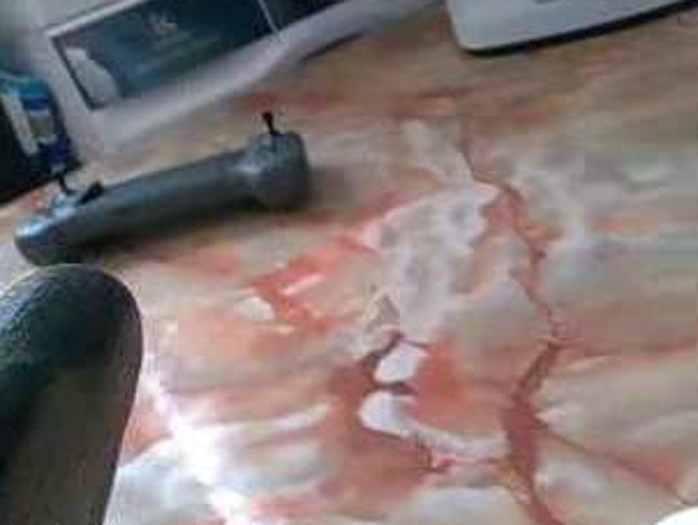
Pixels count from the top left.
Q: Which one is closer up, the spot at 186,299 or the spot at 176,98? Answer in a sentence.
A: The spot at 186,299 sits closer.
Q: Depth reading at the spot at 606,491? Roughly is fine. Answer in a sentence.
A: The depth is 11 inches.
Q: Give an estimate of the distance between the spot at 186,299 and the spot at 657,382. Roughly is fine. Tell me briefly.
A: About 9 inches.
